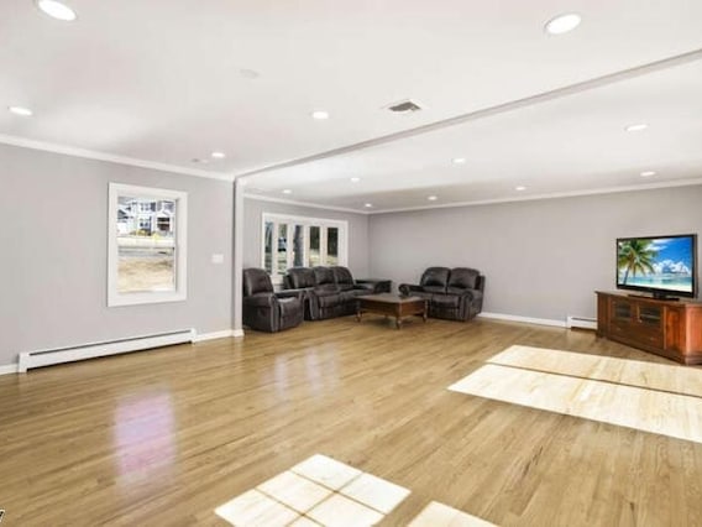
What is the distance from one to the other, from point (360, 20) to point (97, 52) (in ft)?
5.17

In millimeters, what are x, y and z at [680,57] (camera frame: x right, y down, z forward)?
(1900, -1191, 2308)

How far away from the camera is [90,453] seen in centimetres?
234

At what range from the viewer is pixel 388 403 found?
3.30m

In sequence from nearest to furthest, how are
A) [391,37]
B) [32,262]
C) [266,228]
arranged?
[391,37] → [32,262] → [266,228]

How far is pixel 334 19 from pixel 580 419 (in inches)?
130

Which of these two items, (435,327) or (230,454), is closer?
(230,454)

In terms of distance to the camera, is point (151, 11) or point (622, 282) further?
point (622, 282)

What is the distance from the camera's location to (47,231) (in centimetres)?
410

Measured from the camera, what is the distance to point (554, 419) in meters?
3.07

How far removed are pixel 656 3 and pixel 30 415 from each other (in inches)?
185

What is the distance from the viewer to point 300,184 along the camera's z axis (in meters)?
6.49

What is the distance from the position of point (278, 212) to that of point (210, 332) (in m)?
3.31

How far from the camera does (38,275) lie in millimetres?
4048

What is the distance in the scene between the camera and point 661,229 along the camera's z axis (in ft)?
20.7

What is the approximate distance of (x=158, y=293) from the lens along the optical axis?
16.7 feet

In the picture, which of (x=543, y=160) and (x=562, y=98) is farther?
(x=543, y=160)

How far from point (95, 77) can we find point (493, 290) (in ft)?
24.6

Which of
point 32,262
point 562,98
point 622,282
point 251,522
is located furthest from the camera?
point 622,282

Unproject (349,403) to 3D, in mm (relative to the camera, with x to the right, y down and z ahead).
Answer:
(-21, 1200, 3280)

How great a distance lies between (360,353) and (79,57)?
160 inches

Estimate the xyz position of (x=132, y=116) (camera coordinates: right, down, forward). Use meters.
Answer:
(-1.91, -1.28, 3.26)

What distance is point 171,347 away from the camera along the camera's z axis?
5.13 m
